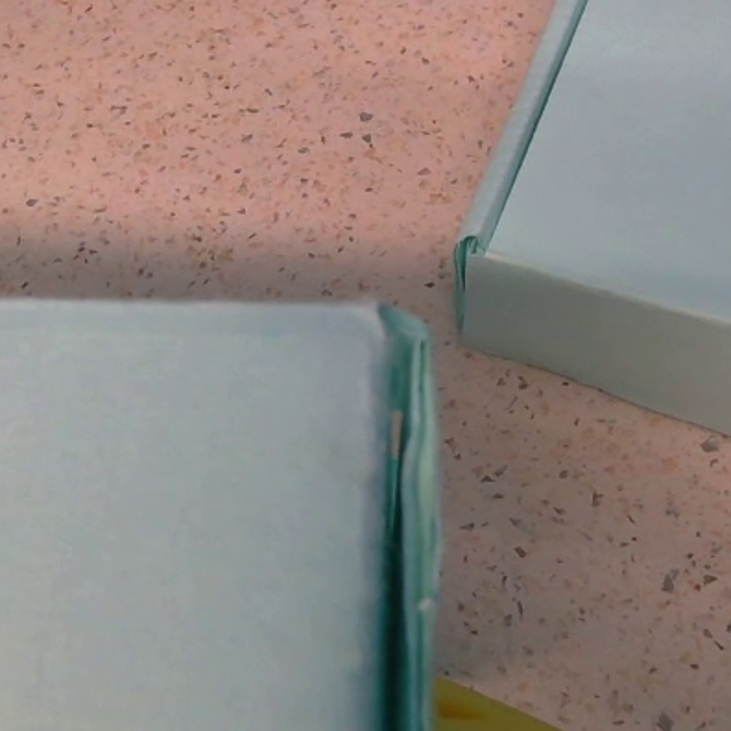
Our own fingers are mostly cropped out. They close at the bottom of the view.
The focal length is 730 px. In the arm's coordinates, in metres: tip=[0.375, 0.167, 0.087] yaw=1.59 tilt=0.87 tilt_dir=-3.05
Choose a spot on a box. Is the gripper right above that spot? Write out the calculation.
Box: at (713, 231)
Spot straight below the gripper: (384, 718)
Gap right in the image ≈ 0.070 m
Gap up in the image ≈ 0.099 m
Image right, in the arm's axes = (cos(yaw), sin(yaw)) = (cos(1.59), sin(1.59)) = (-0.019, 1.000)
Image up, in the arm's axes = (-sin(yaw), cos(yaw)) = (-1.000, -0.019)
Move = gap right × image right + gap up × image up = 0.070 × (-0.019, 1.000) + 0.099 × (-1.000, -0.019) = (-0.100, 0.068) m
New position = tip + move = (0.375, 0.167) + (-0.100, 0.068) = (0.275, 0.235) m
Length of the move = √((-0.100)² + 0.068²) = 0.121 m
Lined up (within 0.02 m)? 0.121 ≥ 0.02, so no
